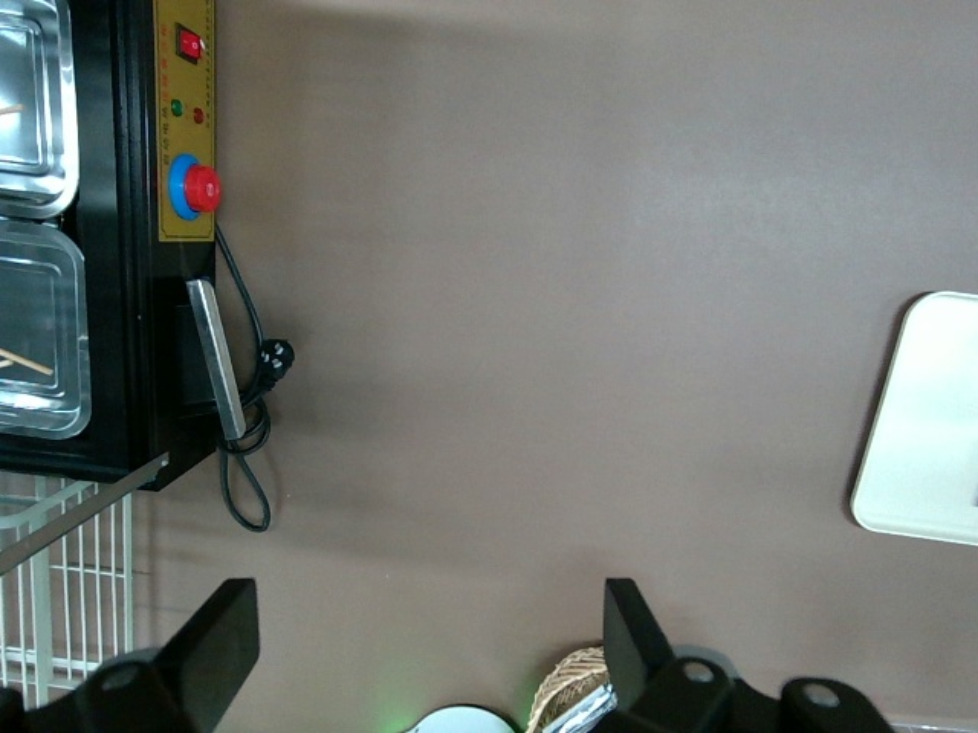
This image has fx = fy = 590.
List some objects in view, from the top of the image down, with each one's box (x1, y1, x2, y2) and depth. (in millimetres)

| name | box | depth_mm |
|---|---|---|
| black electric oven | [0, 0, 220, 489] | 460 |
| clear plastic container | [0, 220, 90, 440] | 497 |
| white plastic tray | [851, 292, 978, 545] | 605 |
| white wire basket | [0, 473, 133, 709] | 706 |
| wicker basket | [527, 646, 608, 733] | 646 |

